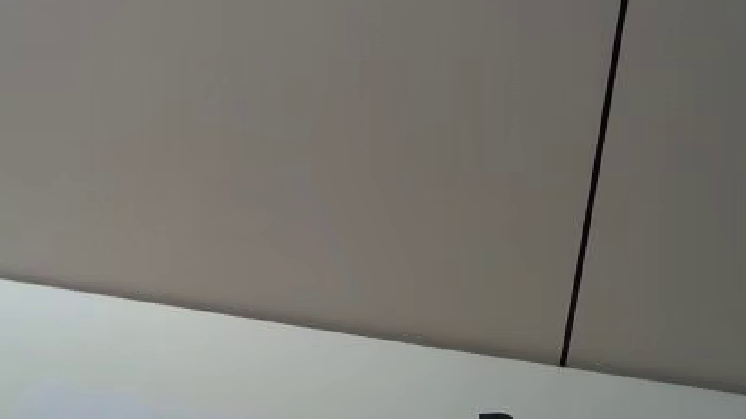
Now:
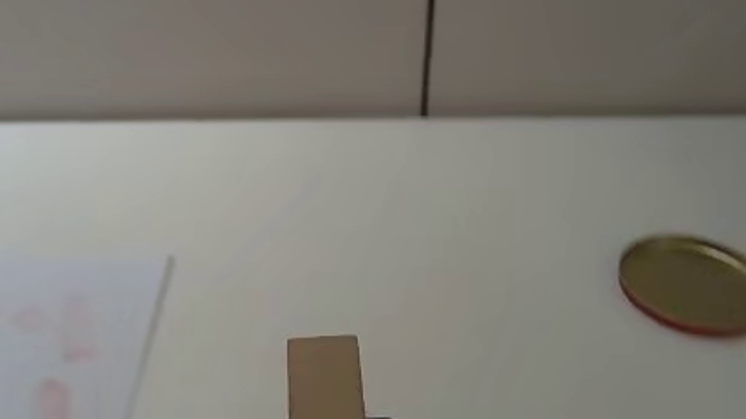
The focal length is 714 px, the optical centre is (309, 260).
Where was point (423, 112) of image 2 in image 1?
[562, 363]
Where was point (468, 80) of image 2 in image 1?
[604, 342]
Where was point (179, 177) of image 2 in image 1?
[353, 381]
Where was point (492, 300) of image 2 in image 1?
out of view
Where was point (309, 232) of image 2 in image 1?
out of view
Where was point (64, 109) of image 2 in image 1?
[270, 311]
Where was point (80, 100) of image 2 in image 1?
[284, 307]
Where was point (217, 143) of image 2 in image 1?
[387, 359]
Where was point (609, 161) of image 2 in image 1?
out of view
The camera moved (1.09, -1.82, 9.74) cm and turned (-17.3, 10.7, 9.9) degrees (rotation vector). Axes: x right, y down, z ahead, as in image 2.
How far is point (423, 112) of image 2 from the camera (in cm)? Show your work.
Same point in image 1: (562, 363)
Lens distortion: small
Corrected for the turn = (562, 363) rotated by (17.3, -10.7, -9.9) degrees = (416, 114)
Shift in x = 416 − 423 = -7 px, too small to triangulate
Estimated depth ≈ 44.0 cm
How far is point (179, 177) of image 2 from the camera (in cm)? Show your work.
Same point in image 1: (353, 381)
Lens distortion: small
Corrected for the turn = (353, 381) rotated by (17.3, -10.7, -9.9) degrees = (220, 166)
Shift in x = 220 − 179 = 41 px
Pixels from centre = 220 − 309 = -89 px
Depth = (focal length × move right − pixels from centre × move ahead) / shift = (714 × 1.09 − (-89) × 9.74) / 41 = (778.26 − (-866.86)) / 41 = 1645.12 / 41 = 40.1 cm
